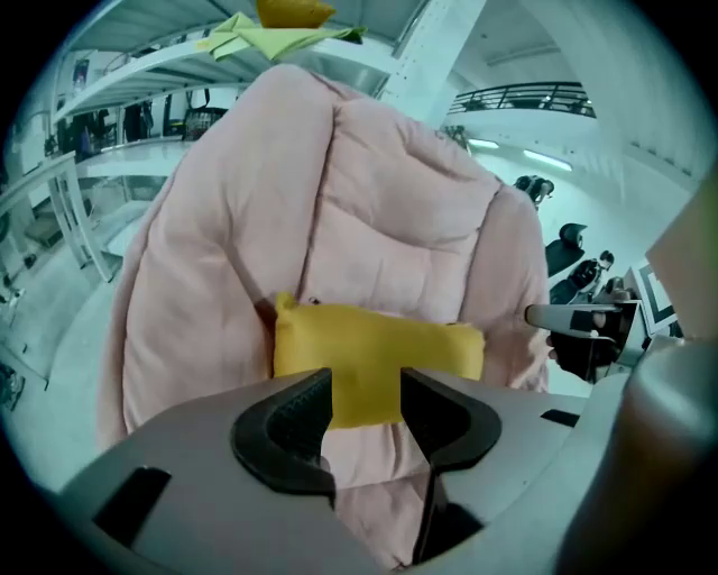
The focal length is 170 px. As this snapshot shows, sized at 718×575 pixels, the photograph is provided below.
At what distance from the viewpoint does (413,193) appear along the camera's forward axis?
257 millimetres

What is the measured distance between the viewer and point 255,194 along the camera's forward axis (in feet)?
0.481

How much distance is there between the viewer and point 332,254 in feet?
0.859

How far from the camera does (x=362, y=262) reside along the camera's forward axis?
0.284 meters

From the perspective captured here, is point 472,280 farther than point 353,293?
Yes

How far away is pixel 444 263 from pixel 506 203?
0.214m

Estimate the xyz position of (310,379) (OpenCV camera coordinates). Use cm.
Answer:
(-2.7, 4.9, 7.9)

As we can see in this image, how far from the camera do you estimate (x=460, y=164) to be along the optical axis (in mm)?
251

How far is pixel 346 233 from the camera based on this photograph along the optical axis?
26.5 cm

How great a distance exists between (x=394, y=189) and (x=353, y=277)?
0.159m

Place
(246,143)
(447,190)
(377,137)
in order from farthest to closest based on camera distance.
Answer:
(447,190) → (377,137) → (246,143)

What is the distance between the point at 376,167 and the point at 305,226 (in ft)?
0.457

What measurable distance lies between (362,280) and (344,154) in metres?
0.201

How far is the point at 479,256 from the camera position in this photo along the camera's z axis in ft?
1.087

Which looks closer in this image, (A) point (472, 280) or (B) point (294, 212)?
(B) point (294, 212)

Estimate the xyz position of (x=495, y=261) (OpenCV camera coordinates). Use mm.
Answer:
(283, -50, 308)

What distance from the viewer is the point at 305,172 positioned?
7.60 inches

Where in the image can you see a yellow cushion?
[375,341]
